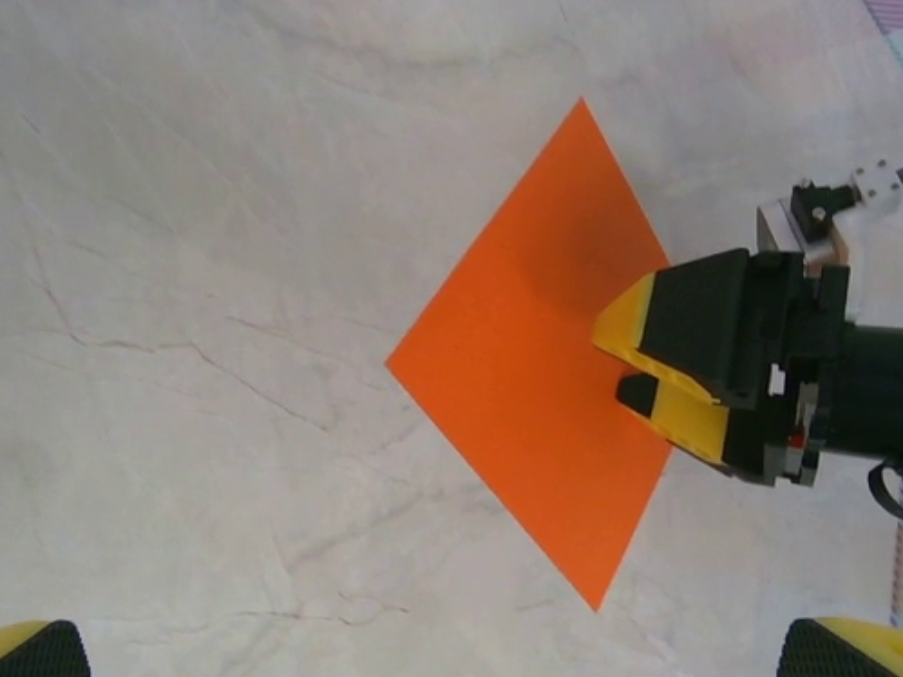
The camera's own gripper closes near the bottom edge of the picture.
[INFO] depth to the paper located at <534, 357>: 33.9 cm
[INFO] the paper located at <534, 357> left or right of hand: right
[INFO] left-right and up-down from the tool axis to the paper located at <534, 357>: right by 5.2 cm, then down by 6.4 cm
